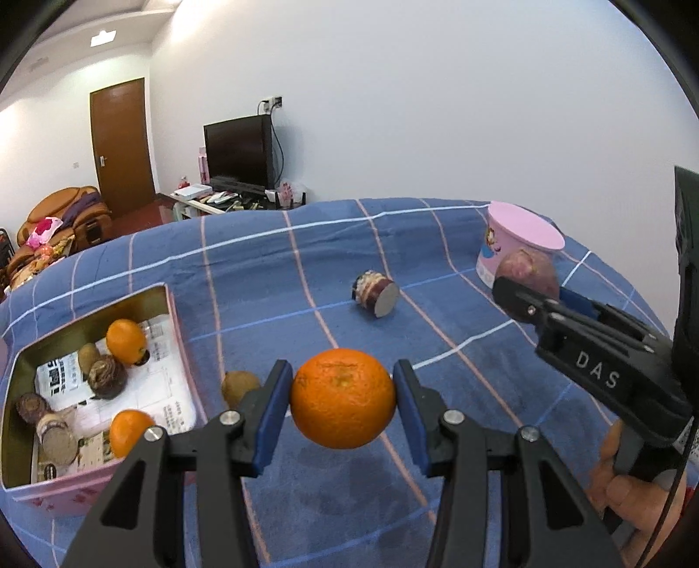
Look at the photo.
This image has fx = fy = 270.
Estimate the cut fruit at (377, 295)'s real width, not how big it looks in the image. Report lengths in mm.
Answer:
Somewhere near 43 millimeters.
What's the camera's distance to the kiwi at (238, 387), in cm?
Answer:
The kiwi at (238, 387) sits about 15.0 centimeters away.
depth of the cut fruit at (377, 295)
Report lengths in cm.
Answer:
Around 22.1 centimeters.
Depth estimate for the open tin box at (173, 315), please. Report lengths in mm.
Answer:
Roughly 166 millimeters.
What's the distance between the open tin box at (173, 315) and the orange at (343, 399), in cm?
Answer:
I'd say 14.4 centimeters.
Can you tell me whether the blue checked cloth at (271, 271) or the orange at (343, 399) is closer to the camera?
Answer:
That would be the orange.
